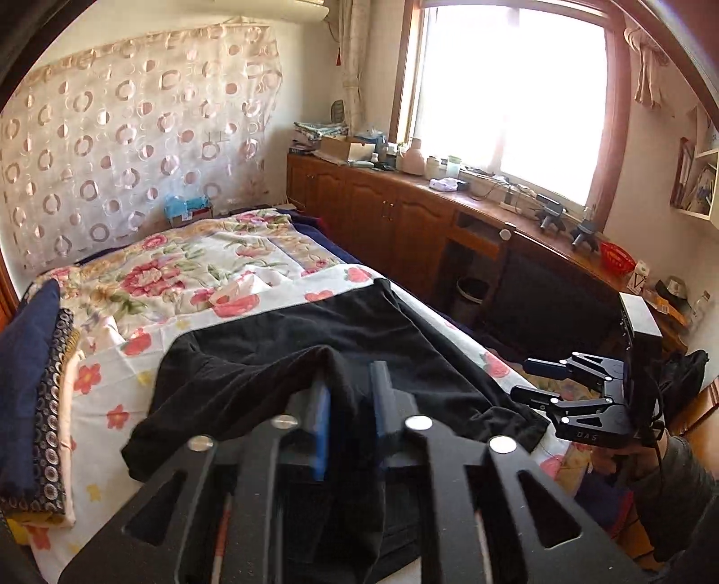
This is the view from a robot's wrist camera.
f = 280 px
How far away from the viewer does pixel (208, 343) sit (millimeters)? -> I'd estimate 311 mm.
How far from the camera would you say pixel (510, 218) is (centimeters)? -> Close to 113.9 cm.
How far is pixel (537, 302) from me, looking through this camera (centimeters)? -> Roughly 67.6 cm.
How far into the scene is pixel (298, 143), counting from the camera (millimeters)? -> Estimated at 1913 mm.
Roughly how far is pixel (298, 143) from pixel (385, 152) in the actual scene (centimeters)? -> About 72.2 cm apart.
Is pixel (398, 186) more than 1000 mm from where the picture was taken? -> Yes.
